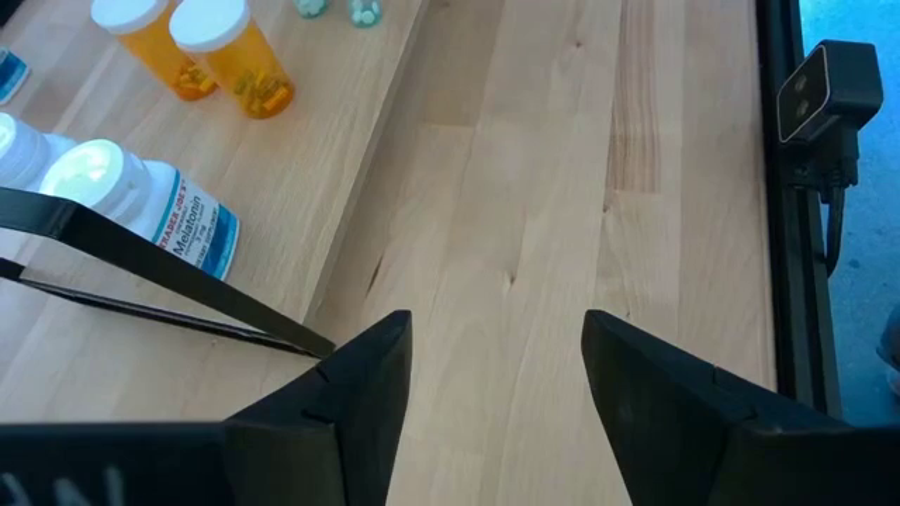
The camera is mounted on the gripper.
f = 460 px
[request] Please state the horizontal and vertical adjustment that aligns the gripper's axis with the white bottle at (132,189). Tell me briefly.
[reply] About 0.151 meters to the left and 0.016 meters up.
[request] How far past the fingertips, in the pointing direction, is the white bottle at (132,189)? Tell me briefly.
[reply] 0.099 meters.
